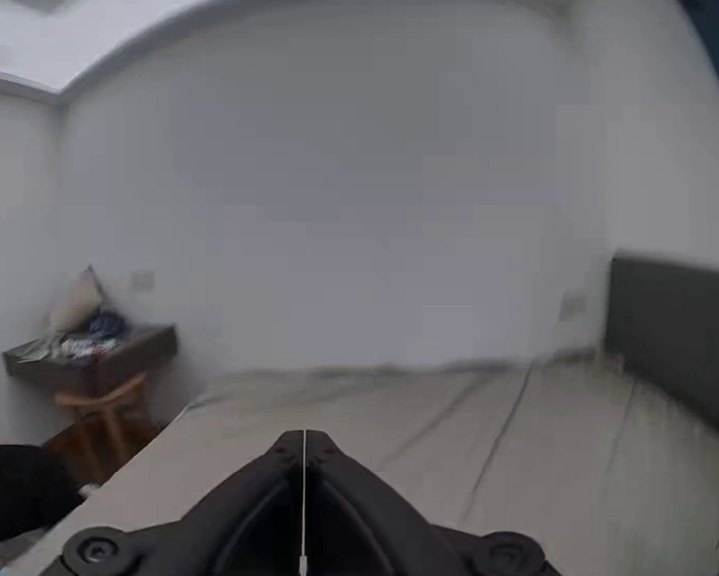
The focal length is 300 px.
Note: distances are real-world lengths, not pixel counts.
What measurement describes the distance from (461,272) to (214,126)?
1.291 m

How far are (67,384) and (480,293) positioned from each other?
5.907ft

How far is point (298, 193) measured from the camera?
119.6cm

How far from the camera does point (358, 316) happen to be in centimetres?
128.1

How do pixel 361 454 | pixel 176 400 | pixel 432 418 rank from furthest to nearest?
pixel 176 400, pixel 432 418, pixel 361 454

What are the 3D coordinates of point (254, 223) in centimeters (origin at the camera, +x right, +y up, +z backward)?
(-45.0, 28.7, -121.3)

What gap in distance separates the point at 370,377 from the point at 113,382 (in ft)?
3.522

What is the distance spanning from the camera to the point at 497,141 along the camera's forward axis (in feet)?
3.832

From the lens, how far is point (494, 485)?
0.582 metres

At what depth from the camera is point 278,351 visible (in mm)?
1304

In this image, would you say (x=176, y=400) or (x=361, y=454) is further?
(x=176, y=400)

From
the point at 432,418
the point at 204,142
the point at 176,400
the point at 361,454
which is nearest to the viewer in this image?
the point at 361,454

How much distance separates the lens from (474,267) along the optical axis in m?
1.254

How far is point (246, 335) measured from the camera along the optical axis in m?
1.292

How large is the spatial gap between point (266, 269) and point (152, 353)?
0.682 metres

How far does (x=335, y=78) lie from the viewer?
111.1cm

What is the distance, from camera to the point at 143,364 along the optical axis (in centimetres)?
104.0

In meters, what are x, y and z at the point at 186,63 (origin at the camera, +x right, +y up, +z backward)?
(-0.814, 1.187, -1.058)

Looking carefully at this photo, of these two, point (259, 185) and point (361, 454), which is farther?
point (259, 185)

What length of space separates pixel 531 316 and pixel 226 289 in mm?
1445

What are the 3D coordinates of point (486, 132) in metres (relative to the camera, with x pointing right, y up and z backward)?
(0.594, 0.695, -1.162)

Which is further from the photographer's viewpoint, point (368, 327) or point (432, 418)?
point (368, 327)

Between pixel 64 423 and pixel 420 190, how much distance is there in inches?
95.29
